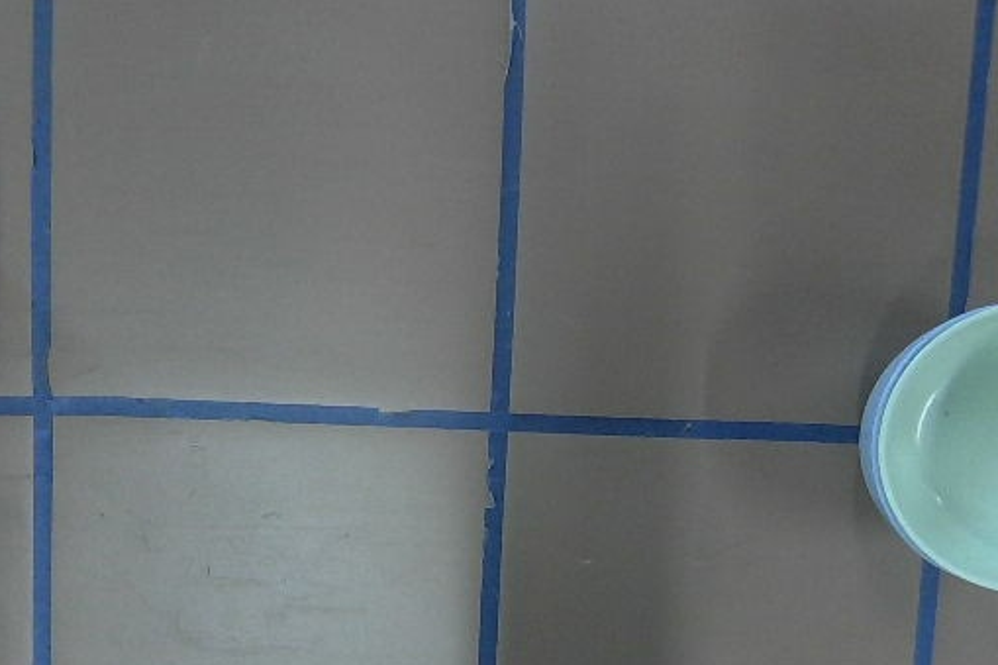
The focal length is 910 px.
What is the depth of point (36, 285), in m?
0.473
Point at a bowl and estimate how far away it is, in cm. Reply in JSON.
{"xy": [977, 426], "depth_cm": 48.0}
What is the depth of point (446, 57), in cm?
46.6
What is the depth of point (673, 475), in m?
0.489
